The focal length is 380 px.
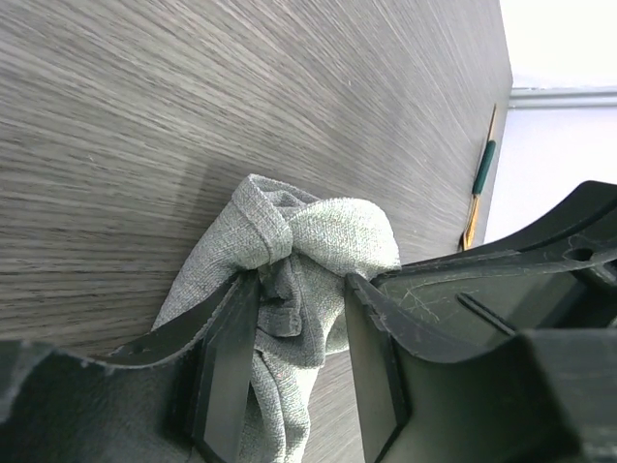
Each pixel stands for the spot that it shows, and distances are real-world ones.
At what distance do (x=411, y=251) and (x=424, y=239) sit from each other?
0.039m

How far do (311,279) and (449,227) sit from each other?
35.4cm

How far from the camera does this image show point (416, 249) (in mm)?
357

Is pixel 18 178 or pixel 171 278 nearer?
pixel 18 178

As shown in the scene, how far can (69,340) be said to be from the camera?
10.4cm

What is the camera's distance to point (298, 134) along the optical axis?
0.584ft

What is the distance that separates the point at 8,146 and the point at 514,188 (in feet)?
2.580

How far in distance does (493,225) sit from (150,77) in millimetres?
739

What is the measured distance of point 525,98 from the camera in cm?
71.9

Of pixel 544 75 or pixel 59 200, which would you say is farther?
pixel 544 75

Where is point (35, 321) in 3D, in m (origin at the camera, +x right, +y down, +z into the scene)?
(-0.070, 0.023, 0.097)

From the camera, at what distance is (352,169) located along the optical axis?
0.227 metres

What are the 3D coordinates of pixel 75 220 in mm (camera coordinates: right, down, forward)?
(-63, -3, 101)

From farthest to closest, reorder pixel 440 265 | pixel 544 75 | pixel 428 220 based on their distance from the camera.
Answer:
pixel 544 75, pixel 428 220, pixel 440 265

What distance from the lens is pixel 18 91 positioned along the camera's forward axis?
3.42 inches

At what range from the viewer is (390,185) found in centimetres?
28.1

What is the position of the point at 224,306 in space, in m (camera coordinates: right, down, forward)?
(-0.024, 0.021, 0.106)

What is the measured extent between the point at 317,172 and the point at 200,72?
0.083m

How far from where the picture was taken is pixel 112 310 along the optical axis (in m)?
0.114

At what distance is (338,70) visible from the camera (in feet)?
0.652

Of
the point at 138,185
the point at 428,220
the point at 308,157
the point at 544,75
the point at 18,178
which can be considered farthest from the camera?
the point at 544,75

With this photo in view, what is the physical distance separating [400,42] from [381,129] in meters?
0.064

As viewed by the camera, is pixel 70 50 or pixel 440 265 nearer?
pixel 70 50
